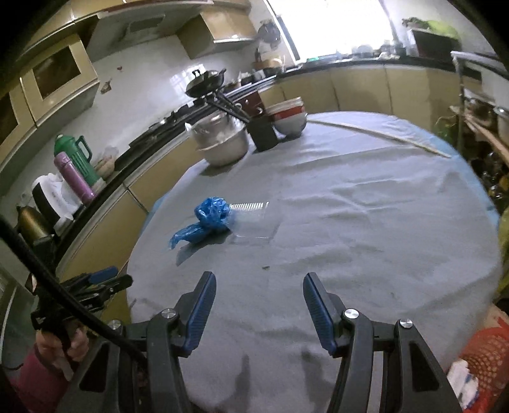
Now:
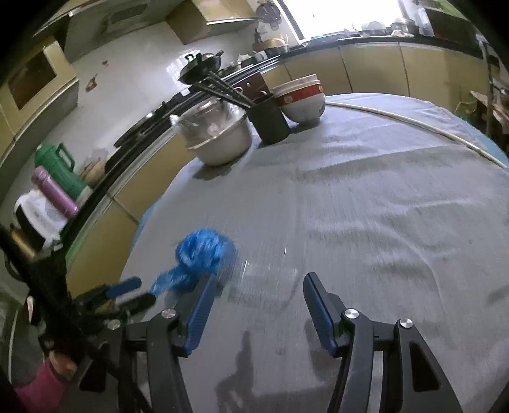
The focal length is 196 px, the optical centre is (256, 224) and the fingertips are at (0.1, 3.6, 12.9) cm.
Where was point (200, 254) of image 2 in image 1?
[215, 209]
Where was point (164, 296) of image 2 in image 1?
[178, 251]
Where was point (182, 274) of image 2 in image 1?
[198, 226]
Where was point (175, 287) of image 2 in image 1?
[191, 237]
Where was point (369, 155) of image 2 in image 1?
[332, 156]
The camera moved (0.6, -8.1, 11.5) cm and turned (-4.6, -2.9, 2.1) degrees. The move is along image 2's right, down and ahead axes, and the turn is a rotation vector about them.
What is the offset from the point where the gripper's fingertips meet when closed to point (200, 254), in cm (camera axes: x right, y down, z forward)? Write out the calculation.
In image 1: (215, 209)
Lens distortion: small
With the camera's turn undone = (215, 209) rotated by (4.6, 2.9, -2.1) degrees = (224, 195)
Shift in y = 195 − 254 = -59 px
Pixels from centre = 195 − 224 = -29 px
Depth = (focal length × move down − pixels from centre × move ahead) / shift = (196 × (-8.1) − (-29) × 11.5) / (-59) = (-1587.6 − (-333.5)) / (-59) = -1254.1 / (-59) = 21.3 cm
Right of the camera ≈ -6.4 cm
Down from the camera ≈ 3.4 cm
Offset = (right, down, depth) − fingertips = (-6.4, 3.4, 21.3) − (0.1, 3.6, 12.9) = (-6.5, -0.2, 8.4) cm
Is that point where the fingertips would close? no
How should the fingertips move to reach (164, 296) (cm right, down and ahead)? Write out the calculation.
In image 1: (178, 251)
Lens distortion: too large to triangulate
Depth by eye ≈ 26.9 cm
Right of the camera ≈ -14.6 cm
Down from the camera ≈ 11.4 cm
Offset = (right, down, depth) − fingertips = (-14.6, 11.4, 26.9) − (0.1, 3.6, 12.9) = (-14.7, 7.8, 14.0) cm
Is that point where the fingertips would close? no
